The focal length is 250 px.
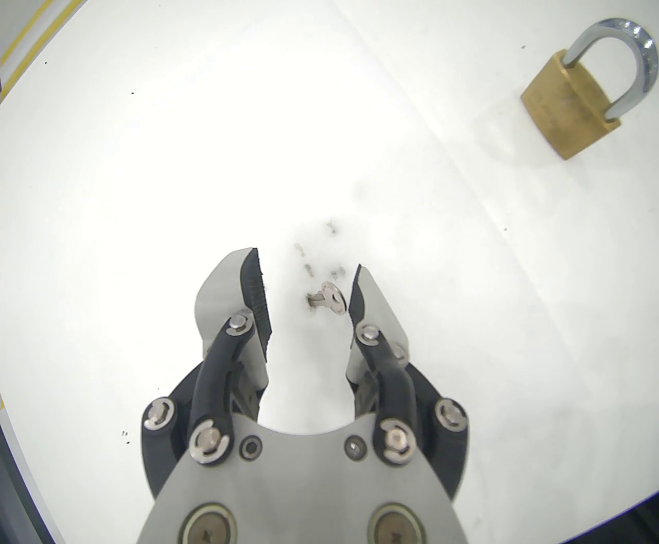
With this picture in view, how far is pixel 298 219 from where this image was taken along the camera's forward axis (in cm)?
16.0

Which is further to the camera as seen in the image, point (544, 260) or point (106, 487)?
point (106, 487)

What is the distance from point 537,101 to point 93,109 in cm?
32.8

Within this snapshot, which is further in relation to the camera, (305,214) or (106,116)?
(106,116)

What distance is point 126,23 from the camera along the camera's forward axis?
19.3 centimetres

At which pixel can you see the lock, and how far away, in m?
(568,109), 0.109 m

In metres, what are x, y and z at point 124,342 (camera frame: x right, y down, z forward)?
(-0.151, 0.054, 0.191)

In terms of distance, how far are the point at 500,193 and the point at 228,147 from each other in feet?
0.58

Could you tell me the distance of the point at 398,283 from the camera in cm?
14.7

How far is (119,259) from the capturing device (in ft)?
0.63

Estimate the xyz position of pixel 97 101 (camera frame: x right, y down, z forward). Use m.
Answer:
(-0.188, -0.152, 0.198)

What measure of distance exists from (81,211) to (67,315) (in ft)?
0.30

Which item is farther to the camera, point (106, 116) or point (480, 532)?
point (106, 116)

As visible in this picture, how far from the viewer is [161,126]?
0.18m

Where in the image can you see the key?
(329, 300)

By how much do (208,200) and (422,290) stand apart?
15.5 cm

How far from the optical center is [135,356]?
18.9 centimetres

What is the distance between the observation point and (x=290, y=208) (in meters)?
0.16

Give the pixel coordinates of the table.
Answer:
(154, 154)

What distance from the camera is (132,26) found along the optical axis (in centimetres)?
19.2
